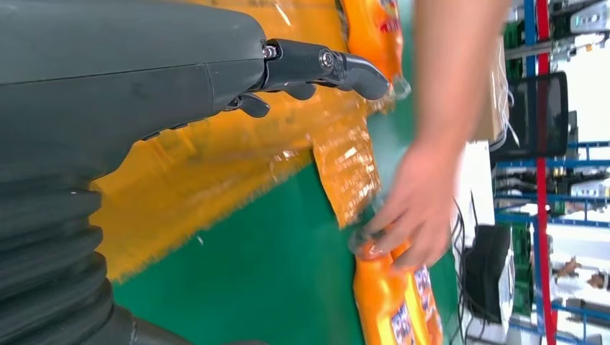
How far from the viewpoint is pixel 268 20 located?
12.16 inches

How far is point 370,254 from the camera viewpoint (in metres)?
0.39

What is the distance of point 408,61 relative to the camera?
1.857 ft
